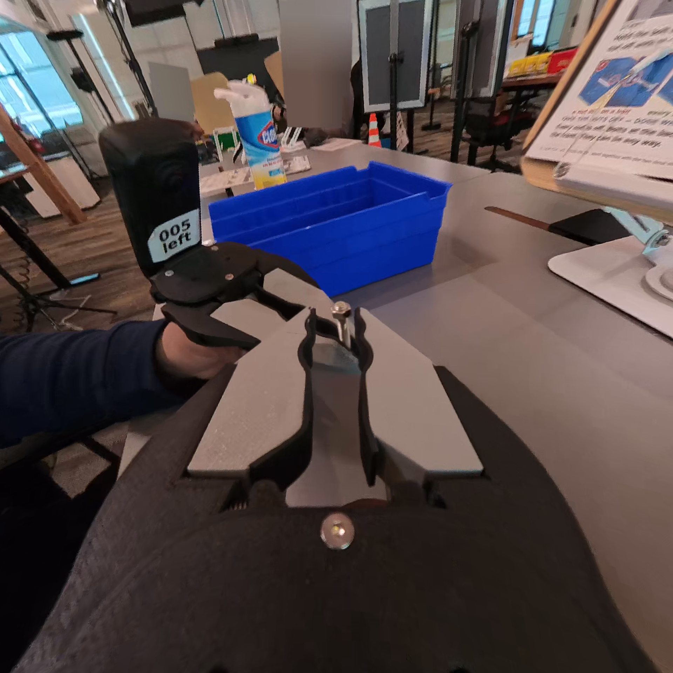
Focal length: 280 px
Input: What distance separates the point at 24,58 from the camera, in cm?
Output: roughly 462.1 cm
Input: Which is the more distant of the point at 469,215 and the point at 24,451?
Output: the point at 469,215
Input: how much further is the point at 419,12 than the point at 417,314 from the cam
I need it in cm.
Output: roughly 60.4 cm
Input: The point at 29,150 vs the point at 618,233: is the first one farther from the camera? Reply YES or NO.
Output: YES
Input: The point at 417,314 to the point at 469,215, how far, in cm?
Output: roughly 29.6 cm
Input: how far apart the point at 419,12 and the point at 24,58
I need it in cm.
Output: roughly 740.2 cm
